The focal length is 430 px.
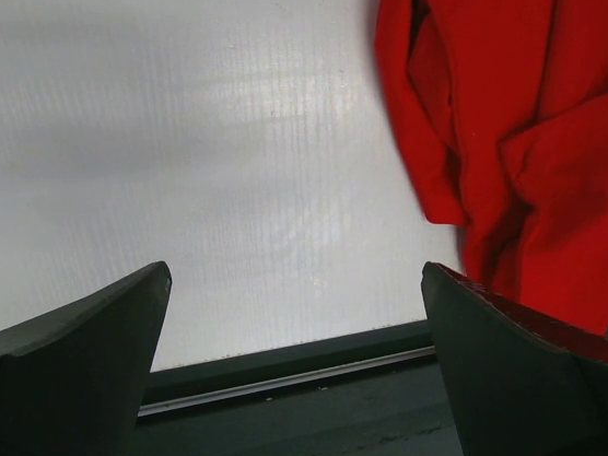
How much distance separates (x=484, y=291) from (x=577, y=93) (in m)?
0.185

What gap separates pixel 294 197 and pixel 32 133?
14.4cm

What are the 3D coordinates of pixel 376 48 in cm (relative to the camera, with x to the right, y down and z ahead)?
(4.1, -10.0, 23.8)

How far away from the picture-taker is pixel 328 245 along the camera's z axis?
0.278 m

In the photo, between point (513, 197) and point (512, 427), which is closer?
point (512, 427)

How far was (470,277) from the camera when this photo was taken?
1.009 ft

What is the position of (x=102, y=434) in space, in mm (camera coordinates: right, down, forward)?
(-47, 48, 99)

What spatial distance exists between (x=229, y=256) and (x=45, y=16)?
15.5 cm

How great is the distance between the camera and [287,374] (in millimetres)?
300

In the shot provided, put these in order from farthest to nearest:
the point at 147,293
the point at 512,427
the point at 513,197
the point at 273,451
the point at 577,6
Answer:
the point at 273,451
the point at 513,197
the point at 577,6
the point at 147,293
the point at 512,427

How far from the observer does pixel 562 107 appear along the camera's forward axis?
0.239m

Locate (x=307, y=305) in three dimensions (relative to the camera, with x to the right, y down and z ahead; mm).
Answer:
(2, 52, 287)

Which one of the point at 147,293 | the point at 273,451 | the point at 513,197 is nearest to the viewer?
the point at 147,293

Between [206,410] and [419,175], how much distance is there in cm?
21.1

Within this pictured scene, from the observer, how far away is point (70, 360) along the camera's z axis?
0.279ft

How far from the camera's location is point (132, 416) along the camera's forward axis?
0.117m

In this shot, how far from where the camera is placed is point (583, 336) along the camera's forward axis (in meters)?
0.085

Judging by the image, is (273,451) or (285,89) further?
(273,451)

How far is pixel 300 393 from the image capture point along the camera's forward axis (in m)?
0.306

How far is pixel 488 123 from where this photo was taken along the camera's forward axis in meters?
0.241

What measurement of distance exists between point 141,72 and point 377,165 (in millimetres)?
146

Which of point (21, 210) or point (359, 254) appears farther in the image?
point (359, 254)

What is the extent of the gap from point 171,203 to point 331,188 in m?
0.096
